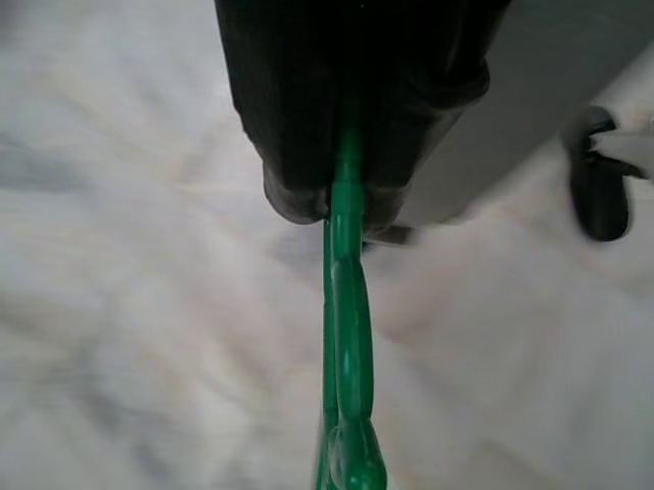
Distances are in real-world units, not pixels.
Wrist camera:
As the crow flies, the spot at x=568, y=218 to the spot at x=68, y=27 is 38.6 in.
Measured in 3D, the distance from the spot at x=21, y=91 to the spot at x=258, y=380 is 29.5 in.
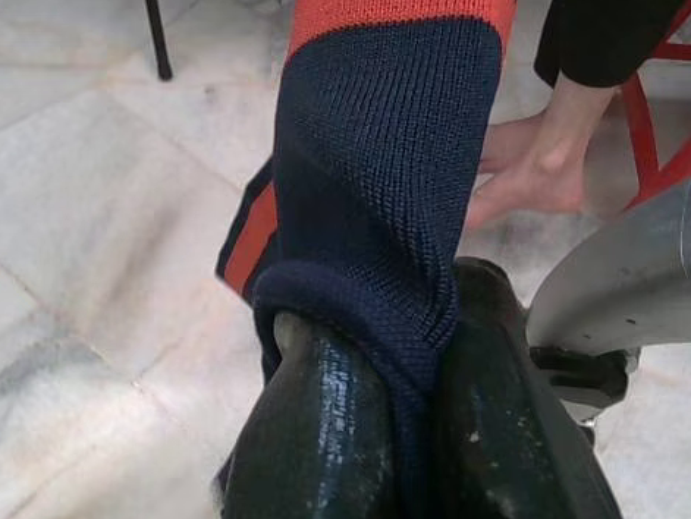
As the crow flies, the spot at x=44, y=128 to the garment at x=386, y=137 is 39.9 in.
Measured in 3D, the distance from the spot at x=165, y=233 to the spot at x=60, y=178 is 7.8 in.
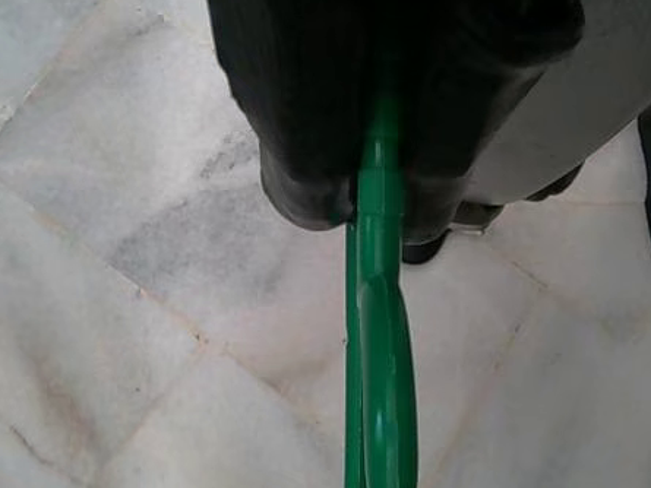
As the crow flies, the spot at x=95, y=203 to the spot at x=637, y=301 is 22.3 in.
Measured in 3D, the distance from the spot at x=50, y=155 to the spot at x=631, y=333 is 24.7 in.
